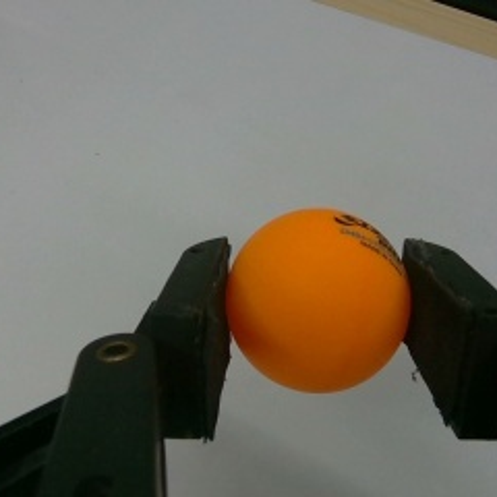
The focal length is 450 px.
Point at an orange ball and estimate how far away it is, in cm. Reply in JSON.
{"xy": [317, 305], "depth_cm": 7.8}
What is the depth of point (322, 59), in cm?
29.4
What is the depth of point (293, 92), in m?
0.273
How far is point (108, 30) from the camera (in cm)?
29.6
